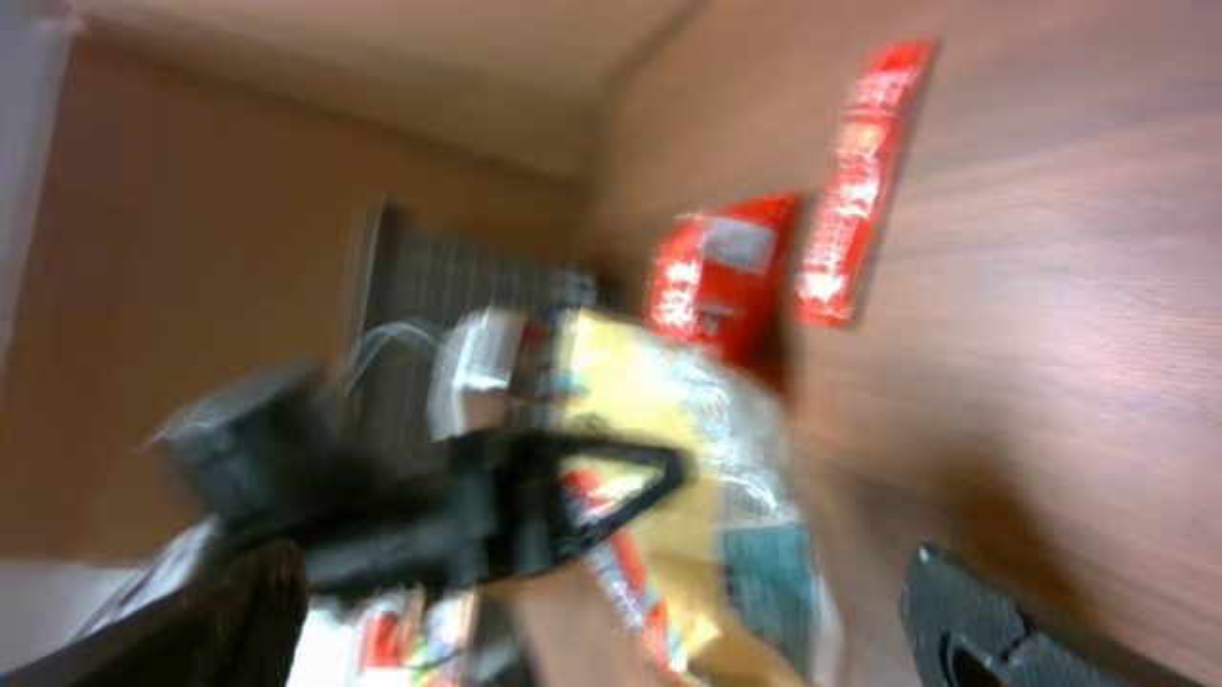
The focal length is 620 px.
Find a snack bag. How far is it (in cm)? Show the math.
Location: (718, 260)
Opposite edges: (655, 254), (778, 282)
Apparent span = sqrt((778 - 655)^2 + (282 - 254)^2) = 126 px
True span: about 8.7 cm
Distance from the camera = focal length * true span / apparent span = 620 * 8.7 / 126 = 42.8 cm
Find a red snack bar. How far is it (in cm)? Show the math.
Location: (846, 220)
Opposite edges: (814, 321), (900, 44)
Apparent span = sqrt((900 - 814)^2 + (321 - 44)^2) = 290 px
True span: about 15.6 cm
Distance from the camera = focal length * true span / apparent span = 620 * 15.6 / 290 = 33.4 cm
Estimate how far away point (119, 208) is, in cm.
79.9
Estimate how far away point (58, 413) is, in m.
0.77
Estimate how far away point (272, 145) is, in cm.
86.0
